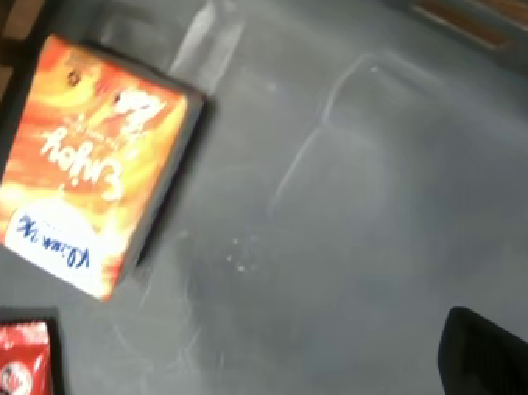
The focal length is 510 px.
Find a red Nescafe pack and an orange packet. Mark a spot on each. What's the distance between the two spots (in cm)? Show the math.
Red Nescafe pack: pixel (16, 356), depth ≈ 20.3 cm
Orange packet: pixel (109, 117), depth ≈ 16.0 cm
Gap in the image plane ≈ 10.4 cm
Depth gap = 20.3 − 16.0 = 4.3 cm
Distance = √(gap in the image plane² + depth gap²) = √(10.4² + 4.3²) = 11.3 cm
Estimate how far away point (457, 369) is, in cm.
8.8
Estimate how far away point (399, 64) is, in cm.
15.9
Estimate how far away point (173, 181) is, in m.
0.185
